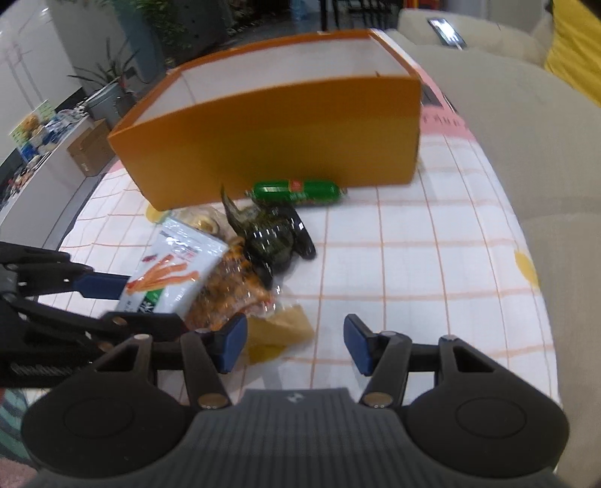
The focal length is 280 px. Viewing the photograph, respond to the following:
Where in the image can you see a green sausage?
[296,192]

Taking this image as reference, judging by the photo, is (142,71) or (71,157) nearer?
(71,157)

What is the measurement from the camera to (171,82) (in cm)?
32.2

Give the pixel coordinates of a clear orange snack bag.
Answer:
(229, 293)

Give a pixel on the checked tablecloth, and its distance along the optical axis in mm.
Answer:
[431,262], 209 mm

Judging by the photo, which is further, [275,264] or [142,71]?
[142,71]

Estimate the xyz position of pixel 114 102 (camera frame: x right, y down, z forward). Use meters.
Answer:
(-1.102, -0.911, 1.255)

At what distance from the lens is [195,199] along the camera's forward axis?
291mm

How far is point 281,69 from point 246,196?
0.728ft

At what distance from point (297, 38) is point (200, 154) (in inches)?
9.22

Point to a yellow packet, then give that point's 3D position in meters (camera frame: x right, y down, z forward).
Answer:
(282, 330), at (-0.010, 0.053, 0.187)

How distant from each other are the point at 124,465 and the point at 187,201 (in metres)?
0.293

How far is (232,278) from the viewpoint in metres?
0.190

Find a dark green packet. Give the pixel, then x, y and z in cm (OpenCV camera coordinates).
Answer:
(274, 240), at (-1.7, -1.0, 20.9)

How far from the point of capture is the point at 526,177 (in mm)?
258

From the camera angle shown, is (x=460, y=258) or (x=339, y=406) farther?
(x=460, y=258)

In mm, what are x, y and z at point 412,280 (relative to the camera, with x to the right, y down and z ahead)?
(89, 21, 204)

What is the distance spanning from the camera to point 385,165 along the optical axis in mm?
243

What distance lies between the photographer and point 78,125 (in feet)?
4.009

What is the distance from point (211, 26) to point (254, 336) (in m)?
3.860

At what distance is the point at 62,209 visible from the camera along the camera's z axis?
1.195 meters

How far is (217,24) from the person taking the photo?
266.5 centimetres

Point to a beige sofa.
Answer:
[544, 149]
